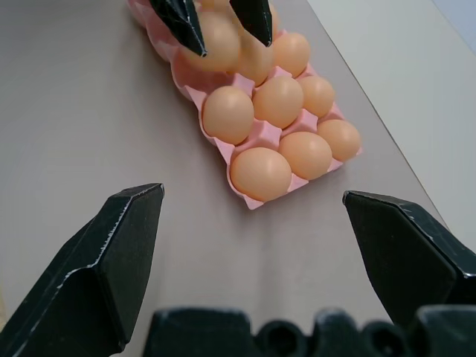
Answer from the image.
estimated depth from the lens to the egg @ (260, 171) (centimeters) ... 20
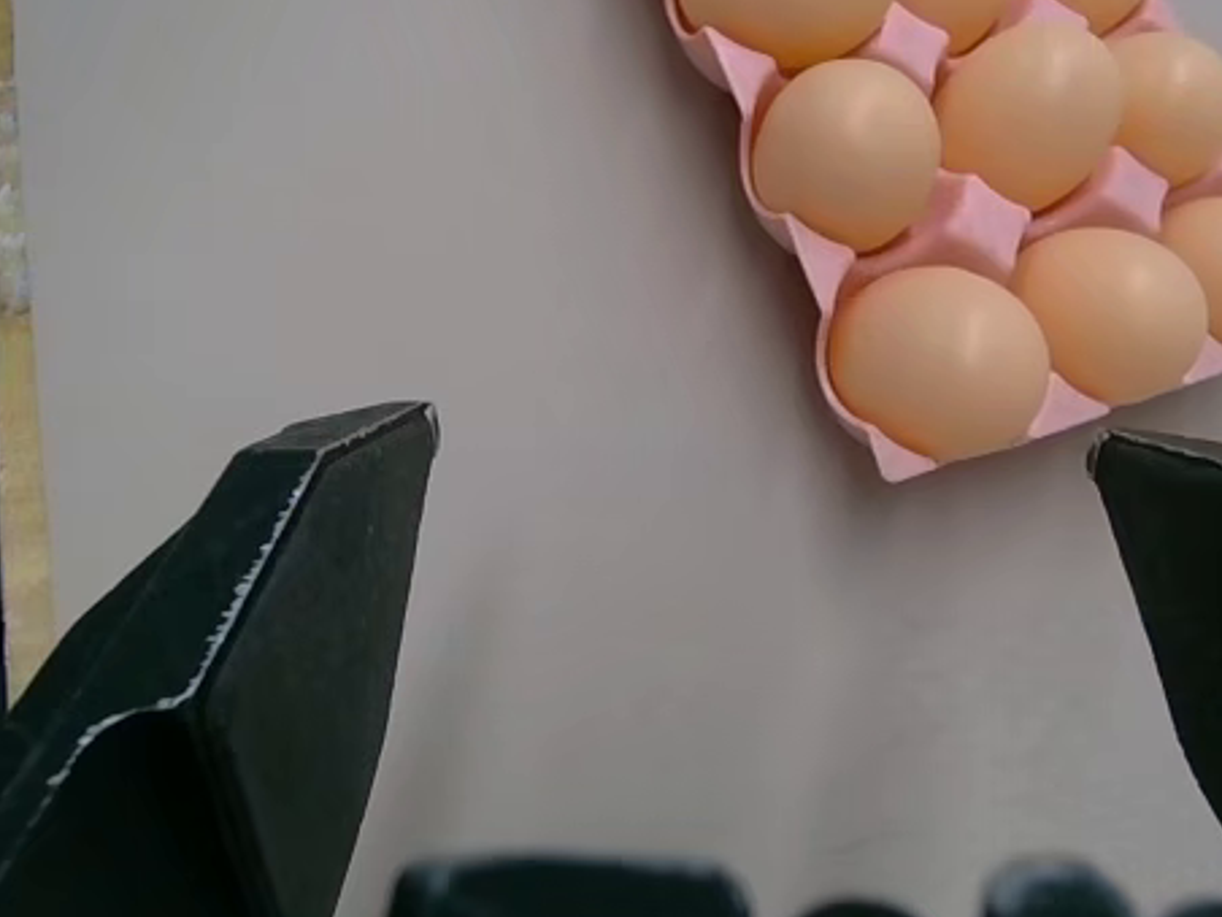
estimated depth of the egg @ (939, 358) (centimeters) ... 20
